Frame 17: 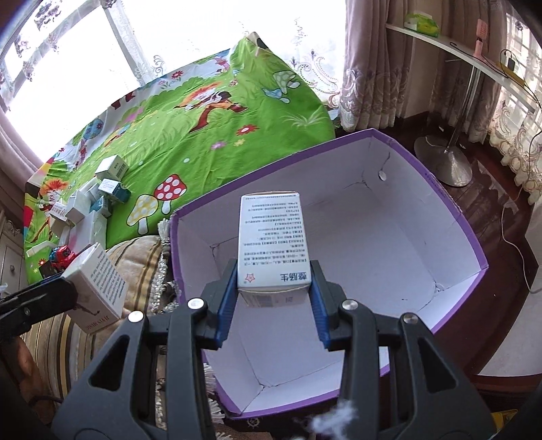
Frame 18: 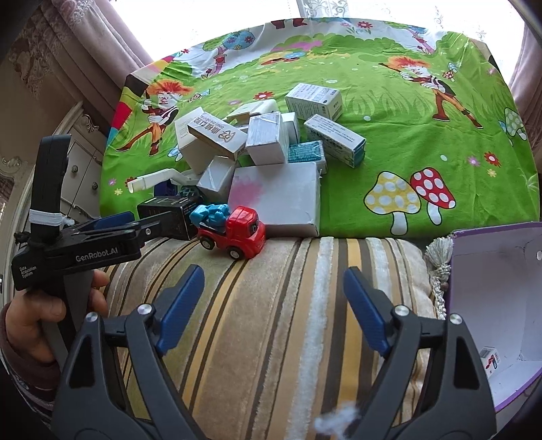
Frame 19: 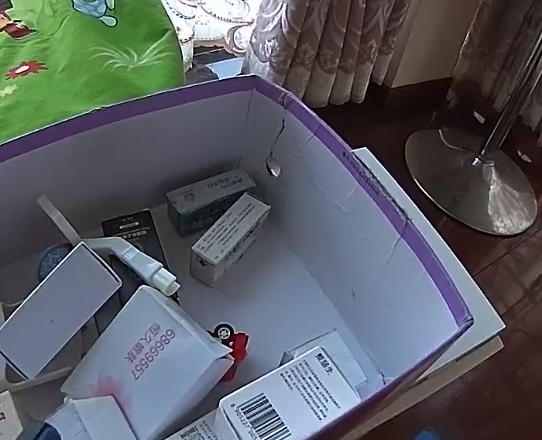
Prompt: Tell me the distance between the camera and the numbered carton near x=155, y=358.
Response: Around 254 millimeters.

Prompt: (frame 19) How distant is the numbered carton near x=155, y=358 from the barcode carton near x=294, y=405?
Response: Close to 83 millimeters.

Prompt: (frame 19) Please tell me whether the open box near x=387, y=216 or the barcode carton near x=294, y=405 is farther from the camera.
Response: The open box is further.

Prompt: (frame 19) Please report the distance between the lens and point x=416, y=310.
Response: Point x=416, y=310 sits about 283 millimeters away.

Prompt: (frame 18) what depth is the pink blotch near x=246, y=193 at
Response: The depth is 205 millimeters.

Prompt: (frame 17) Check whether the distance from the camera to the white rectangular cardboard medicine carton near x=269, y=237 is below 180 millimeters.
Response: yes

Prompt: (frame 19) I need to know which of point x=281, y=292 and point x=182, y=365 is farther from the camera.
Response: Point x=281, y=292, I'd say.

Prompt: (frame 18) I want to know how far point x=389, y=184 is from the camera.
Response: It's 203 millimeters away.

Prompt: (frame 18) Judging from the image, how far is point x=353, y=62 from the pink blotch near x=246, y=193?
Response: Roughly 387 millimeters in a straight line.

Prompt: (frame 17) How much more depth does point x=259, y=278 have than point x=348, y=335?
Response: 39 millimeters farther.

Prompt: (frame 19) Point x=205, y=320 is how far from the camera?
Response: 341 millimeters.

